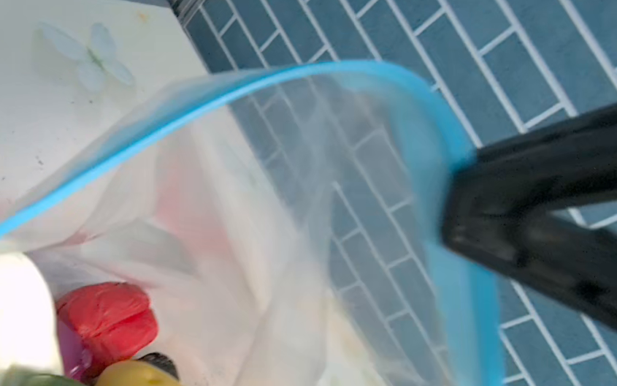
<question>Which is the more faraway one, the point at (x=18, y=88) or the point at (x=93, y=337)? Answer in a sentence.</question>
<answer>From the camera's viewpoint, the farther of the point at (x=18, y=88) and the point at (x=93, y=337) is the point at (x=18, y=88).</answer>
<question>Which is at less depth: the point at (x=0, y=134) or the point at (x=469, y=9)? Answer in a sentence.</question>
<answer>Between the point at (x=0, y=134) and the point at (x=469, y=9), the lens is nearest to the point at (x=0, y=134).</answer>
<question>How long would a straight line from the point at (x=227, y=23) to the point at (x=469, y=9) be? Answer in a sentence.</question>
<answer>Taking depth into account, the point at (x=227, y=23) and the point at (x=469, y=9) are 31.5 centimeters apart.</answer>
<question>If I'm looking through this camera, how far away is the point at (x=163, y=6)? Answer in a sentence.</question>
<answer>The z-distance from the camera to the point at (x=163, y=6) is 71.5 centimeters.</answer>
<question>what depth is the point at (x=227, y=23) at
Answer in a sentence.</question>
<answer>The point at (x=227, y=23) lies at roughly 78.2 centimeters from the camera.</answer>
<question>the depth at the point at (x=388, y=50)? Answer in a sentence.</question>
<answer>The range from the camera to the point at (x=388, y=50) is 70.6 centimeters.</answer>
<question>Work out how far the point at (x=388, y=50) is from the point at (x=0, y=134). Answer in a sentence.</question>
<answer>The Euclidean distance from the point at (x=388, y=50) to the point at (x=0, y=134) measures 48.6 centimeters.</answer>
